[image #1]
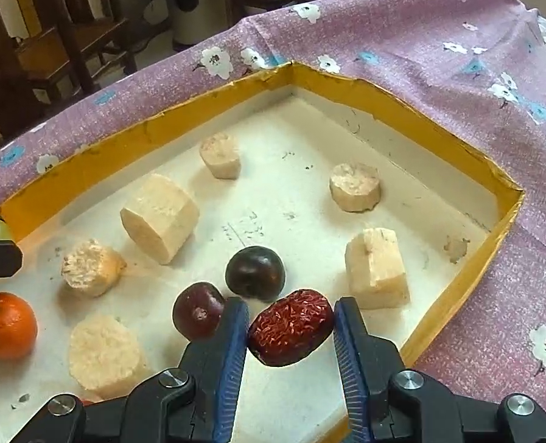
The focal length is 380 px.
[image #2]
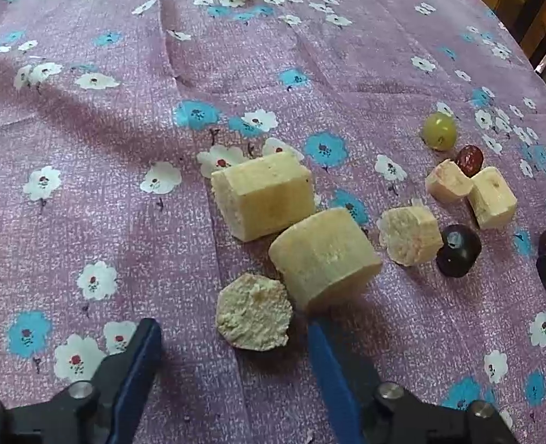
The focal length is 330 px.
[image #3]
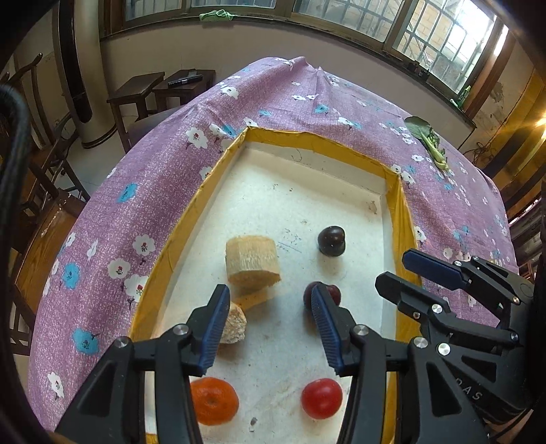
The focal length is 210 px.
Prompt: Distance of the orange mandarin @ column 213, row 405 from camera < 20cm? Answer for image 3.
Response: Yes.

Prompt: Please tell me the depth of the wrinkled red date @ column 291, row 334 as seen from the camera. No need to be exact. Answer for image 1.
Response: The camera sees the wrinkled red date @ column 291, row 334 at a depth of 11cm.

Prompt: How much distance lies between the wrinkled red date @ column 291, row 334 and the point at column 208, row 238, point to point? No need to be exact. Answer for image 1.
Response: The distance from the wrinkled red date @ column 291, row 334 to the point at column 208, row 238 is 10cm.

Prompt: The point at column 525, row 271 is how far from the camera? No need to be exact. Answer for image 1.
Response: Relative to the camera, the point at column 525, row 271 sits at a depth of 18cm.

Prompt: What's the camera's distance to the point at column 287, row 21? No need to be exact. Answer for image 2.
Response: The camera is separated from the point at column 287, row 21 by 26cm.

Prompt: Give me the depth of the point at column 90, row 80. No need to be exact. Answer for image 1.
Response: The camera is separated from the point at column 90, row 80 by 78cm.

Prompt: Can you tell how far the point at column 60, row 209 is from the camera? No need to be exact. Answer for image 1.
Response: Relative to the camera, the point at column 60, row 209 sits at a depth of 20cm.

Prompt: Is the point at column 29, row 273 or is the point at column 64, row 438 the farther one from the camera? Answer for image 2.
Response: Out of the point at column 29, row 273 and the point at column 64, row 438, the one further from the camera is the point at column 29, row 273.

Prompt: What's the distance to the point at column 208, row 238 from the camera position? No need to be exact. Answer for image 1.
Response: The point at column 208, row 238 is at a depth of 20cm.

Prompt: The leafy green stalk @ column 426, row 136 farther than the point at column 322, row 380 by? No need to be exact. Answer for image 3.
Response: The range offset of the leafy green stalk @ column 426, row 136 beyond the point at column 322, row 380 is 25cm.

